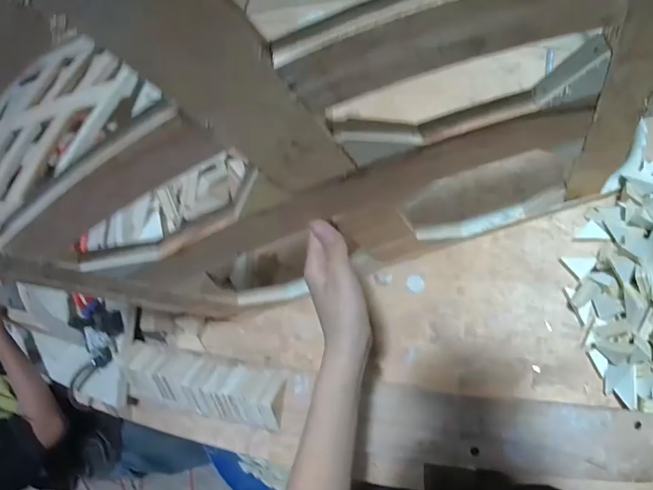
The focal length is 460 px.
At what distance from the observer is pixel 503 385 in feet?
1.64

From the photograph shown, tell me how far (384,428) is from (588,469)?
0.24 m

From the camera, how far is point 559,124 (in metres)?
0.31

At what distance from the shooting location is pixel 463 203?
23.25 inches

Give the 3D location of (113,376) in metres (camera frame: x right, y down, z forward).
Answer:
(-0.338, 0.186, 0.642)

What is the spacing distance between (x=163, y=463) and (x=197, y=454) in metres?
0.10

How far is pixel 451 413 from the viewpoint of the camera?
0.47 meters

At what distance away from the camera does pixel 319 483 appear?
331mm

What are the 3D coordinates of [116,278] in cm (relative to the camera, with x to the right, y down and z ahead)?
(-19.1, 2.4, 38.7)

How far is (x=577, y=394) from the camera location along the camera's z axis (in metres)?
0.46

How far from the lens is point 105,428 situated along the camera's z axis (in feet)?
2.60

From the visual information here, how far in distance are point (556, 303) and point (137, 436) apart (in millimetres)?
842

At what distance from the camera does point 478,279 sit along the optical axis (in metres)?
0.54

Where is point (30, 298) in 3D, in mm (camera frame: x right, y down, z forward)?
(-414, 54, 542)

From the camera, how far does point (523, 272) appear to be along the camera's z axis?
1.705ft
